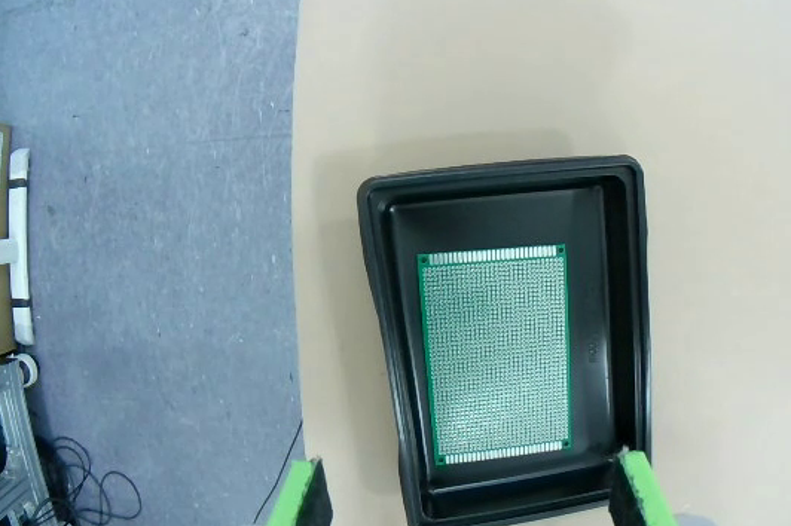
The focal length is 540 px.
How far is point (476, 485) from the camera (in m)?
0.297
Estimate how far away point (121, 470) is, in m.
1.112
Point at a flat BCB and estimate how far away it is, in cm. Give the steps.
Pixel: (495, 357)
Endpoints: (426, 360), (568, 350)
Span in the image = √((568 - 426)² + (360 - 350)²) = 142 px
Real span ≈ 7.8 cm
Depth = focal length · real span / span in the image = 540 · 7.8 / 142 = 29.7 cm
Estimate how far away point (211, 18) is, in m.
0.967
